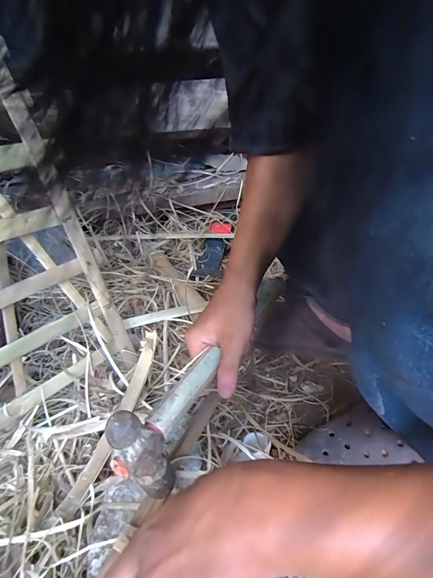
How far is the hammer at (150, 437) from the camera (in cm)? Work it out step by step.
Opposite edges: (276, 277), (155, 499)
Physical span parallel to the image plane ≈ 26.7 cm
Apparent span = sqrt((276 - 155)^2 + (499 - 277)^2) = 253 px
Focal length ≈ 320 px
Depth = focal length * physical span / apparent span = 320 * 26.7 / 253 = 33.8 cm
